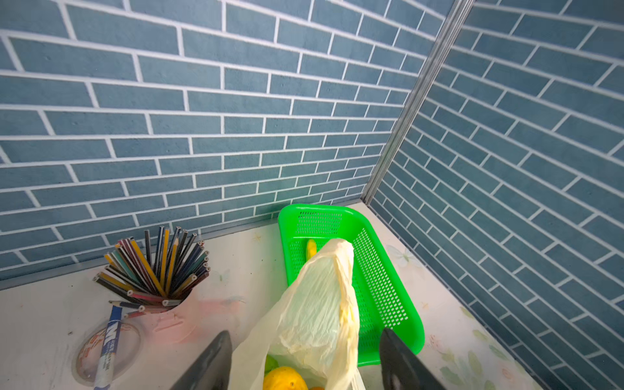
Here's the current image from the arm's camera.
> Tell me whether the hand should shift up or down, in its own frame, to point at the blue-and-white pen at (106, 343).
down
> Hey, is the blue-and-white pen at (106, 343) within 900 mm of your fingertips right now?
yes
